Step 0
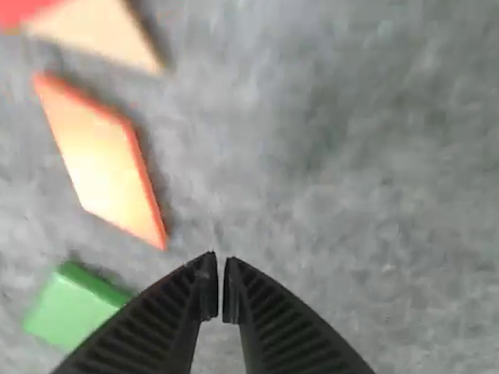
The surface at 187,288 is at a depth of 11 centimetres.
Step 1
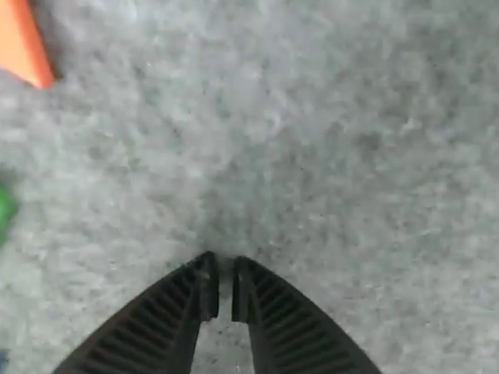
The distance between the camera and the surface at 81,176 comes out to 11 centimetres.
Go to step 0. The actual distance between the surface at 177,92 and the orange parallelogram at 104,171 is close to 4 centimetres.
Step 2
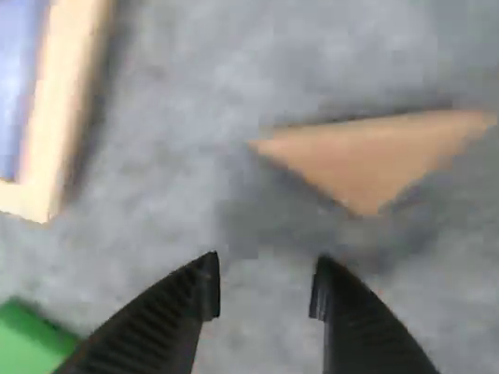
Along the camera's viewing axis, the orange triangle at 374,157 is 10 centimetres out.
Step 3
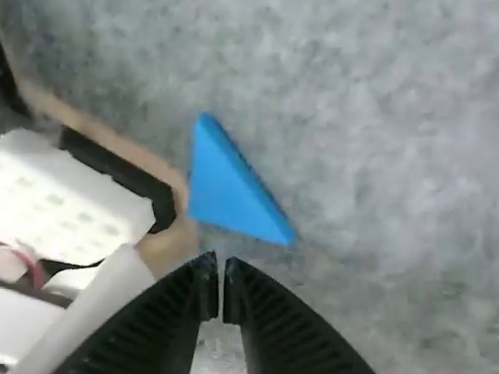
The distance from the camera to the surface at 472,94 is 10 centimetres.
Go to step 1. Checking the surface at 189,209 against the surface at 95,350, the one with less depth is the surface at 95,350.
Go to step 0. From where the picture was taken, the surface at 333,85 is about 15 centimetres away.
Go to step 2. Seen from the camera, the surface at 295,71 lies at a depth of 10 centimetres.
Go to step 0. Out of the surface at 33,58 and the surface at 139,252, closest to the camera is the surface at 33,58.
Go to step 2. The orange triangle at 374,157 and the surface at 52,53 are 7 centimetres apart.
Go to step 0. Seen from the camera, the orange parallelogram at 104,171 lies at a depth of 15 centimetres.
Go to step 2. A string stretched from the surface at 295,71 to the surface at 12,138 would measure 7 centimetres.
